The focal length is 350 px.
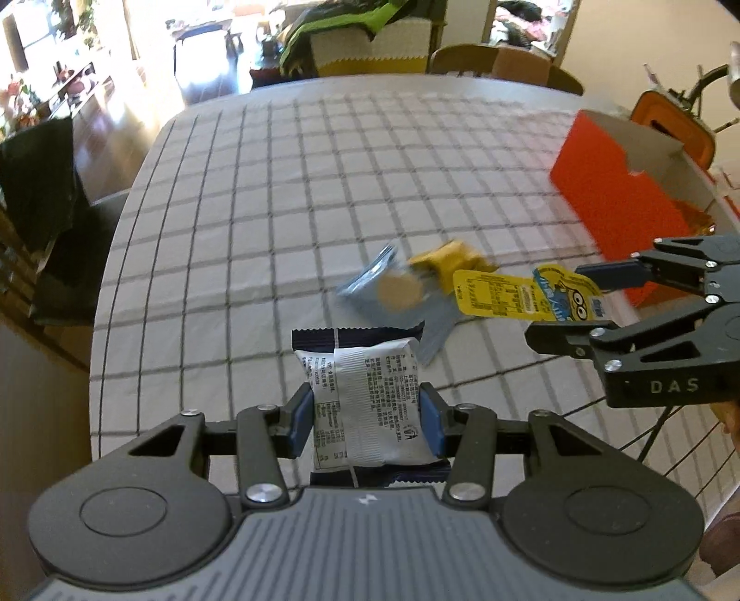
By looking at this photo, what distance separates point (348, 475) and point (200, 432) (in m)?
0.07

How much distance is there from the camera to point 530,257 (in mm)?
304

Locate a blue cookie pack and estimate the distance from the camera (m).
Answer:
[389,286], 0.253 m

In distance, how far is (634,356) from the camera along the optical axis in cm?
10.2

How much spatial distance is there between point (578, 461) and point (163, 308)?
292 millimetres

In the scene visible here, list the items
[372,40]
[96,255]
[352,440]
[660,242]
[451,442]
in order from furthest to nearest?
1. [372,40]
2. [96,255]
3. [660,242]
4. [352,440]
5. [451,442]

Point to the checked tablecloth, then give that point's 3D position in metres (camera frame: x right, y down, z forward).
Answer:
(278, 193), at (-0.089, -0.114, 0.328)

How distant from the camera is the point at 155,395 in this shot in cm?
21.5

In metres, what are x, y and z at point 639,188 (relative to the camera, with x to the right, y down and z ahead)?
(0.265, -0.115, 0.244)

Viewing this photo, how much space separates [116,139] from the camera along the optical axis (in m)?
1.83

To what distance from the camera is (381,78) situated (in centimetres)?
50.0

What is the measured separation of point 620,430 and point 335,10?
197.5 cm

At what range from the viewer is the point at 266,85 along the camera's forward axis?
2.06 meters

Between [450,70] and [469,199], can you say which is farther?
[450,70]

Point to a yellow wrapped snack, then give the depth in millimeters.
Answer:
(453, 260), 264 millimeters

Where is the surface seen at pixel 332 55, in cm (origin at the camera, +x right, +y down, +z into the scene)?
(-18.1, -133.7, 147.7)

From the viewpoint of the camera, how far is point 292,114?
0.42 metres

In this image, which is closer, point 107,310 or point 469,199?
point 107,310

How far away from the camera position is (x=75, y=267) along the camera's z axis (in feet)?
2.09

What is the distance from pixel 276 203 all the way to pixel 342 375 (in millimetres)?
234

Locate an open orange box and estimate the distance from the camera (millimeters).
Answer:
(620, 193), 272 millimeters
